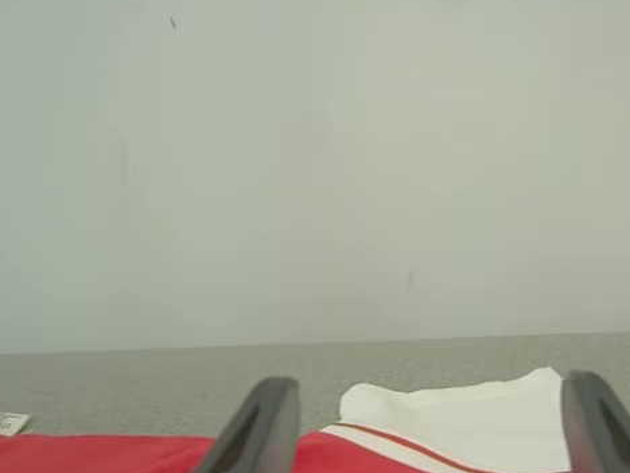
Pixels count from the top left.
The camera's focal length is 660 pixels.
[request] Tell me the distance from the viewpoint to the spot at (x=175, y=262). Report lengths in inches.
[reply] ~28.6 inches
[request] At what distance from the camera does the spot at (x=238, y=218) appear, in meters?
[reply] ~0.695 meters
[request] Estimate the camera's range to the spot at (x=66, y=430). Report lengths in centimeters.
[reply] ~40.9 centimeters
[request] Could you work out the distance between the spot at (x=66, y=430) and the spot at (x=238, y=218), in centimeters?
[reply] ~32.3 centimeters
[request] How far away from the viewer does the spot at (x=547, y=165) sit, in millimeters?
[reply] ~594 millimeters
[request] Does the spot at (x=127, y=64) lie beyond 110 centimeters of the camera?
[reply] no
